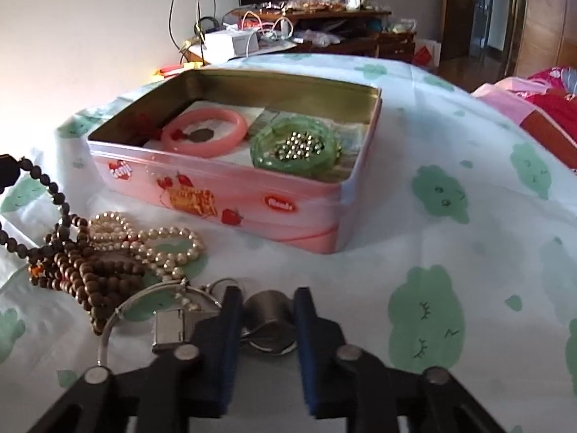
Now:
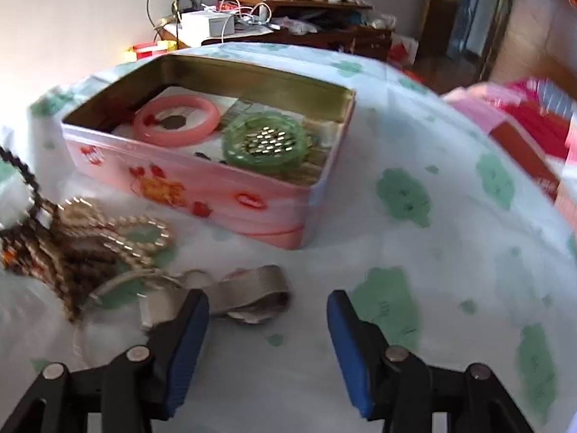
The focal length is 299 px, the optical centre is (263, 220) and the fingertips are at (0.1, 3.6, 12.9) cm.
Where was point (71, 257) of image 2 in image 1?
[99, 270]
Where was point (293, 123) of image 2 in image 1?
[321, 126]
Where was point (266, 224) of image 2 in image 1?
[298, 227]
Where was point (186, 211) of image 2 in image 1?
[217, 220]
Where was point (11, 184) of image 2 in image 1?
[40, 202]
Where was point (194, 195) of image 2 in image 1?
[224, 203]
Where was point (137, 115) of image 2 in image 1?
[164, 130]
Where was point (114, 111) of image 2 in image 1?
[142, 128]
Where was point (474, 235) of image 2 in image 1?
[514, 227]
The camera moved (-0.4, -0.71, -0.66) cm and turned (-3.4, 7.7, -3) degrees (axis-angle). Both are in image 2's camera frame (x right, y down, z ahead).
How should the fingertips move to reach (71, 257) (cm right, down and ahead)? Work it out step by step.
In image 1: (99, 270)
Lens distortion: too large to triangulate
Estimated depth ≈ 13.9 cm
Right of the camera ≈ -10.6 cm
Down from the camera ≈ 2.0 cm
From the fingertips = (right, down, depth) - fingertips = (-10.6, 2.0, 13.9) - (0.1, 3.6, 12.9) = (-10.7, -1.6, 1.0) cm
Between the fingers? no
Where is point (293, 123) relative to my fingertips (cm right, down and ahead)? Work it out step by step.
In image 1: (321, 126)
Lens distortion: small
Corrected for the turn = (321, 126) rotated by (3.4, -7.7, 3) degrees = (286, 110)
Parallax in y = 110 - 123 = -13 px
Pixels from centre = 110 - 220 = -110 px
Depth = (focal length * move down - pixels from centre * move ahead) / parallax = (299 * (-0.71) - (-110) * (-0.66)) / (-13) = (-212.29 - 72.6) / (-13) = -284.89 / (-13) = 21.9 cm
Right of the camera ≈ 2.3 cm
Down from the camera ≈ -7.4 cm
From the fingertips = (right, down, depth) - fingertips = (2.3, -7.4, 21.9) - (0.1, 3.6, 12.9) = (2.2, -11.0, 9.0) cm
Between the fingers? no
